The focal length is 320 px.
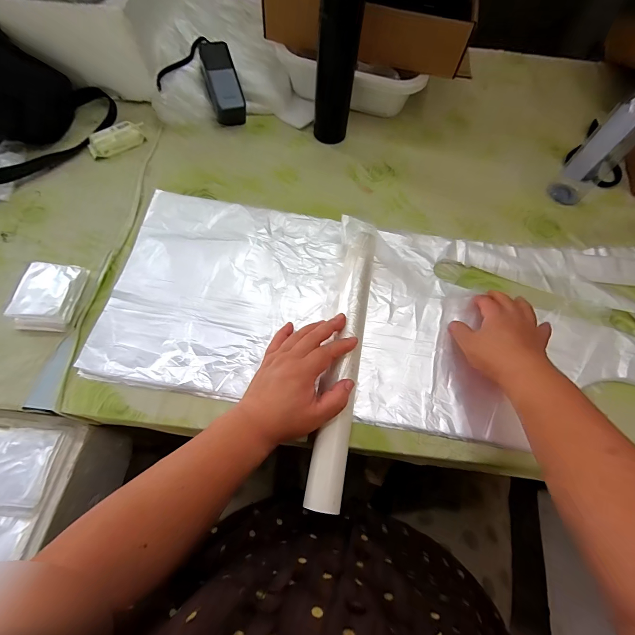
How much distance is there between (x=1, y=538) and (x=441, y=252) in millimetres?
695

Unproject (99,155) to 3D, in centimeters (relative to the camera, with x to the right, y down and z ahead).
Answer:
(-38.3, -28.4, 56.3)

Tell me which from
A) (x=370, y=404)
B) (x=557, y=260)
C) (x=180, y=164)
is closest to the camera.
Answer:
(x=370, y=404)

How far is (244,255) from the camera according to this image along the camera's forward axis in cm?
49.0

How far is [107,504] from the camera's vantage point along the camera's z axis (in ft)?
0.958

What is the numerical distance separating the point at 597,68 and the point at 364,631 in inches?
45.85

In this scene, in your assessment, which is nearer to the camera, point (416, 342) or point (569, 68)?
point (416, 342)

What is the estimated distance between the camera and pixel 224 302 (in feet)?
1.506

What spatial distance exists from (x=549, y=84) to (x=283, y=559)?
1.021m

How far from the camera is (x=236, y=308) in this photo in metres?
0.457

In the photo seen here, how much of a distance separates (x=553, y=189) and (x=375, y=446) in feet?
1.846

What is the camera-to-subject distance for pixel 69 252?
0.514 m

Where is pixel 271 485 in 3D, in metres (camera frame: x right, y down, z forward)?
(-0.066, 0.241, 0.459)

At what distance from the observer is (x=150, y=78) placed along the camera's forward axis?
0.595 meters

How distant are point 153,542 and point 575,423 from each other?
383 millimetres

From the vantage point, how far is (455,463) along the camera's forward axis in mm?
381

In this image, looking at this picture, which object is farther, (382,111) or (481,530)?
(382,111)

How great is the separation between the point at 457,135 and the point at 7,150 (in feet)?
2.676

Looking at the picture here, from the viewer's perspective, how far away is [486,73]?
2.399 ft

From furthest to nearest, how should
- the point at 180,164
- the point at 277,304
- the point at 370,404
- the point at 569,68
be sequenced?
1. the point at 569,68
2. the point at 180,164
3. the point at 277,304
4. the point at 370,404

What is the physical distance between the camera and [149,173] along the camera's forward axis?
1.829ft

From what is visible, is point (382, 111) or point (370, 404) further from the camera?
point (382, 111)

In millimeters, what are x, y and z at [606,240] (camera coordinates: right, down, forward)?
(481, -129, 534)
